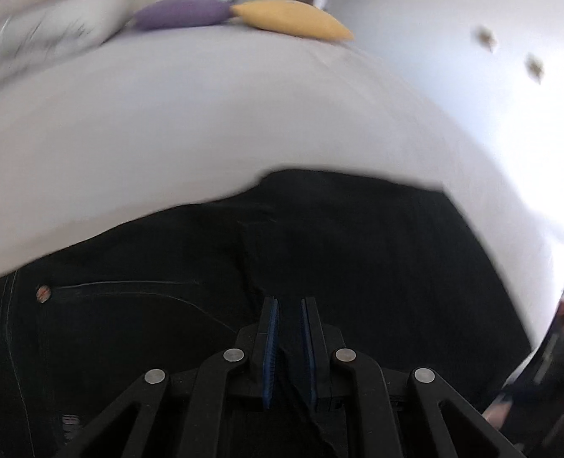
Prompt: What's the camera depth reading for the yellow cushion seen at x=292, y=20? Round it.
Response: 74 cm

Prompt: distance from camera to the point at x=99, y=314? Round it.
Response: 14 cm

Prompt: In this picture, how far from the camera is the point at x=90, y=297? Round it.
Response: 15 cm

